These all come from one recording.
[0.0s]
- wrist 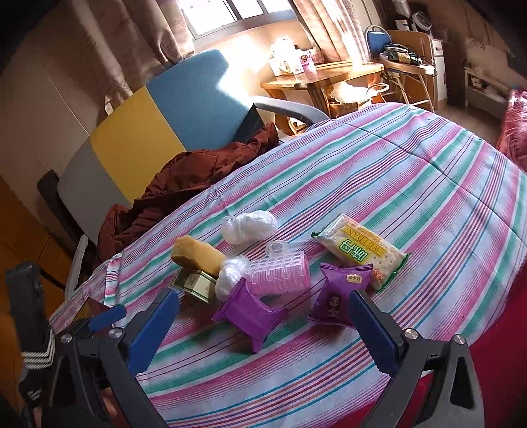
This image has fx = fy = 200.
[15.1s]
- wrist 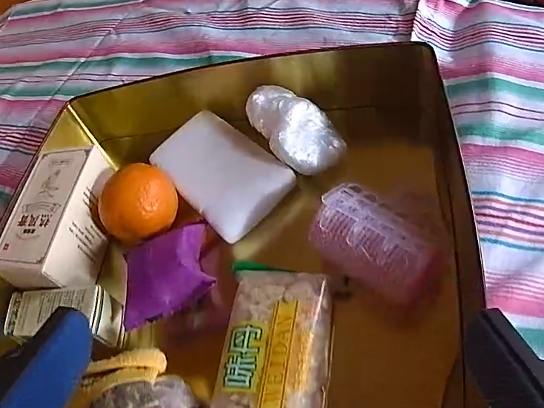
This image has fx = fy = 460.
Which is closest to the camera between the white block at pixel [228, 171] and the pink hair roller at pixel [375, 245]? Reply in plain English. The closer one is the pink hair roller.
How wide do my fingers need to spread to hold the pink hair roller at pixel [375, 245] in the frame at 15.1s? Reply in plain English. It measures about 3.8 centimeters.
